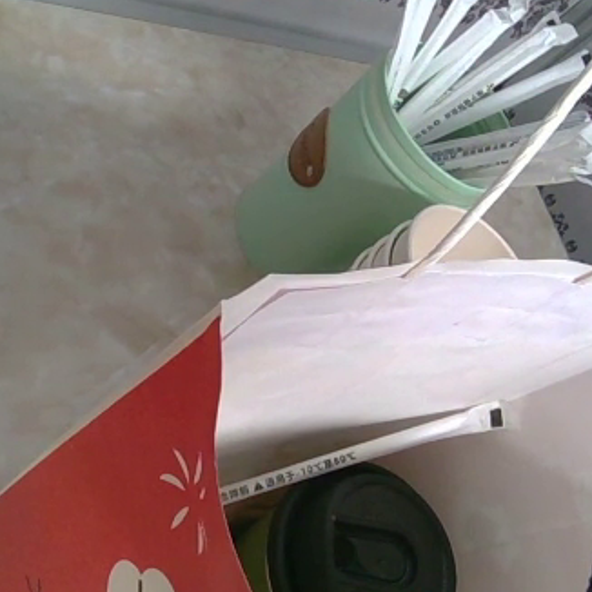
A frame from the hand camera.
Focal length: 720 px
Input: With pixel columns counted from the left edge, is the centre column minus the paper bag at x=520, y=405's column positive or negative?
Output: negative
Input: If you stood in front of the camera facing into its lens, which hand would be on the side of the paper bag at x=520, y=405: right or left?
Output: left
